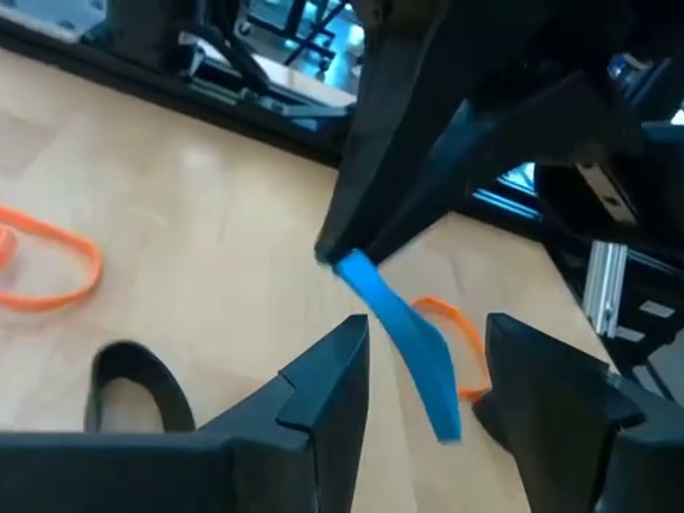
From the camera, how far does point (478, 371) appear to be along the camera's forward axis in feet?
0.826

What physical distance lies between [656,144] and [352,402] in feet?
0.399

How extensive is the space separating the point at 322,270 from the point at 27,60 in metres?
0.227

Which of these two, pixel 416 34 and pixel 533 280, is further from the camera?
pixel 533 280

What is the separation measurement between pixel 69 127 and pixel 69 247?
97 millimetres

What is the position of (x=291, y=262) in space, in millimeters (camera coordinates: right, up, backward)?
(-27, -4, -258)

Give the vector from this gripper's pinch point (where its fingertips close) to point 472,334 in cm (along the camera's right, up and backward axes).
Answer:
(5.9, -2.7, -16.3)

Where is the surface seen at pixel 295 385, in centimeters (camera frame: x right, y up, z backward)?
(-0.7, -1.9, -7.0)

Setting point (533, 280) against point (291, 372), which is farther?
point (533, 280)

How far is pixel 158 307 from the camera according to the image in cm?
20.3

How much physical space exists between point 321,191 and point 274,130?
6.1 cm

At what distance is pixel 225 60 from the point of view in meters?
0.357

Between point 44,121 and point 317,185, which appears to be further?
point 317,185

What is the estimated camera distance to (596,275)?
353 mm

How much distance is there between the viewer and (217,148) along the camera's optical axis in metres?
0.313

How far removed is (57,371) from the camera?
0.548ft

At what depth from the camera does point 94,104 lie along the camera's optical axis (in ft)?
0.970

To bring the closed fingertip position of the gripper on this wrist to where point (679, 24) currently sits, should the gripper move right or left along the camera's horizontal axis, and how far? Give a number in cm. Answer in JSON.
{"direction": "right", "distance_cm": 6.7}

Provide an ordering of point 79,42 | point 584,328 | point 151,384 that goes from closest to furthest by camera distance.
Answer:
point 151,384 → point 79,42 → point 584,328

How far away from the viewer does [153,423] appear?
0.165 meters

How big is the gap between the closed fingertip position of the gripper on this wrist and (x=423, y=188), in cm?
3.8

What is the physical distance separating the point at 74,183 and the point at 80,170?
12 millimetres

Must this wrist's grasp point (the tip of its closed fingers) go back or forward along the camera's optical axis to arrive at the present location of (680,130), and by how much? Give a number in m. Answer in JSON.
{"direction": "forward", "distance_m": 0.022}

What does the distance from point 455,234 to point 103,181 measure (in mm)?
241

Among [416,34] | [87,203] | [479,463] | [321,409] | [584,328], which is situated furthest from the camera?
[584,328]

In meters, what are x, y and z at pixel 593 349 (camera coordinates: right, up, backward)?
(0.182, -0.068, -0.317)

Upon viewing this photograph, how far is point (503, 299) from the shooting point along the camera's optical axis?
31.7 cm
